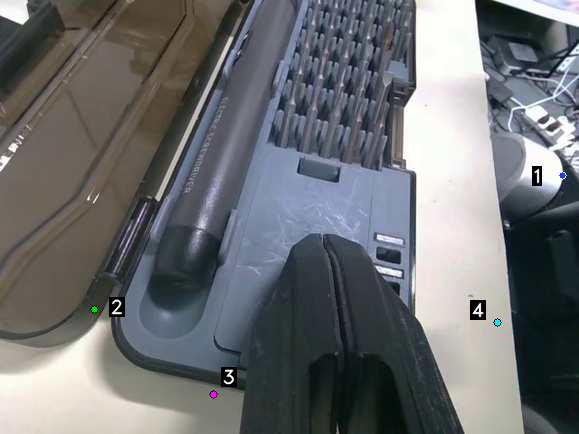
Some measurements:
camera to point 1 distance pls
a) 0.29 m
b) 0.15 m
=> a
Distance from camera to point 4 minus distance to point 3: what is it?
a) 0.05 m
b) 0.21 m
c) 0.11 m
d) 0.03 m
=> d
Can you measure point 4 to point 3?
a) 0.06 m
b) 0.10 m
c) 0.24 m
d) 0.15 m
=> b
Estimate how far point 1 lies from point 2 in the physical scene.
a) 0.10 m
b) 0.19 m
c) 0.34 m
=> c
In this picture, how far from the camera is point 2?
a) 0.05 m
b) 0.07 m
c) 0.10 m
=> c
